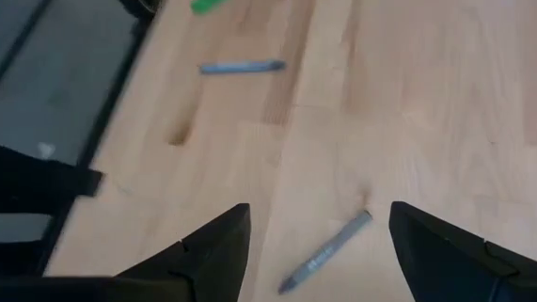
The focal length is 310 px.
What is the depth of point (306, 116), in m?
0.27
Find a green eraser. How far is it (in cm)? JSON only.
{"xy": [204, 6], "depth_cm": 34.0}
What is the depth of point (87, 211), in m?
0.28
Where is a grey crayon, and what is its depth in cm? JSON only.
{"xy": [331, 246], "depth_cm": 22.6}
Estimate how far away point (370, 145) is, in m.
0.25
